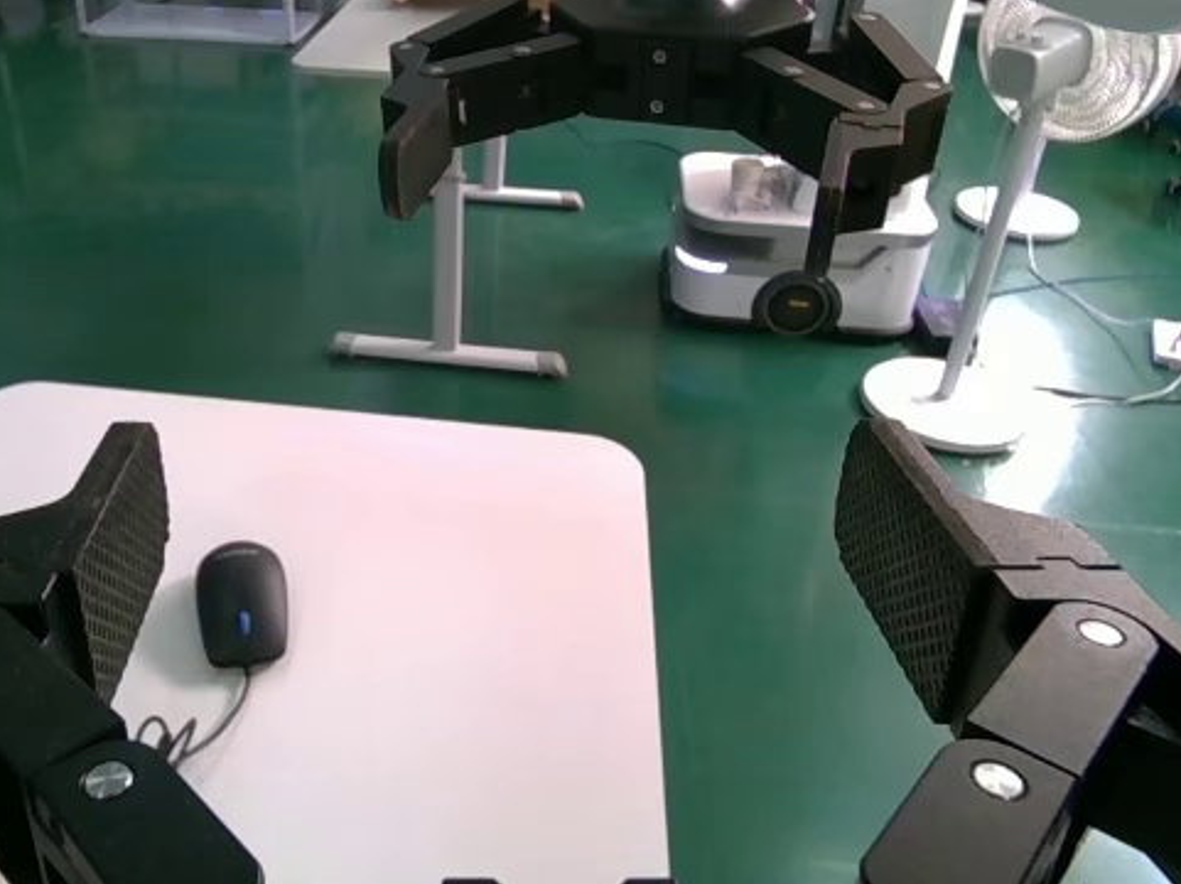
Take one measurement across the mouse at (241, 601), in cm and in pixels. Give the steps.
Actual size ~ 7.6 cm
Endpoints: (236, 544), (248, 666)
Apparent size = sqrt((248 - 236)**2 + (666 - 544)**2) = 123 px
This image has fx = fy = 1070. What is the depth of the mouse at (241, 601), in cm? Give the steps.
Depth = focal length * actual size / apparent size = 1070 * 7.6 / 123 = 66.1 cm
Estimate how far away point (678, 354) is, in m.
2.49
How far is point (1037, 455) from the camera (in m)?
2.03
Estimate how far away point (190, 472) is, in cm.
82.2
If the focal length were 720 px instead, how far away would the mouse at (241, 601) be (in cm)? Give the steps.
Depth = focal length * actual size / apparent size = 720 * 7.6 / 123 = 44.5 cm
